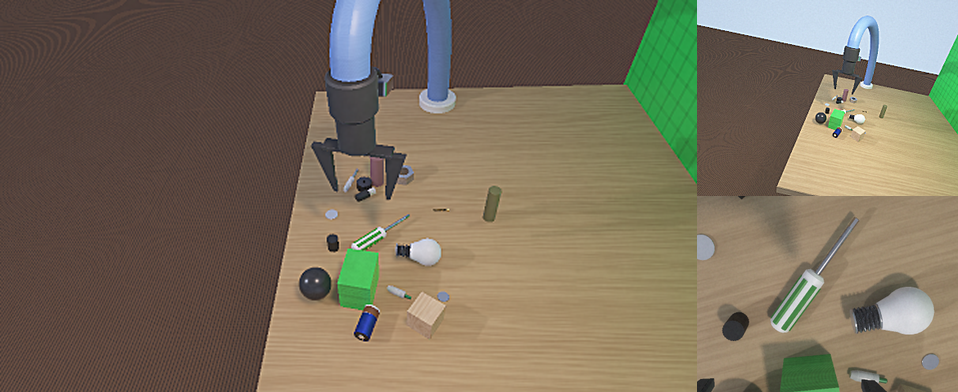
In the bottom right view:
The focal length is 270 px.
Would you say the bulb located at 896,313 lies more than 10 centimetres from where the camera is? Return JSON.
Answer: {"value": true}
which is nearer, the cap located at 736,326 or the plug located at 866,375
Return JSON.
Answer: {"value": "cap"}
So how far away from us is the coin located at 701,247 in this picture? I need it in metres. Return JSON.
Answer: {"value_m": 0.259}
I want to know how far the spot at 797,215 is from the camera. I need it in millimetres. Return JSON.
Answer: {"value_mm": 264}
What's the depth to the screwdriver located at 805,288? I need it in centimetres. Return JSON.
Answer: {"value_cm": 25.8}
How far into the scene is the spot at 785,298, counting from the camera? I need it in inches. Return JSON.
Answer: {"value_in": 10.6}
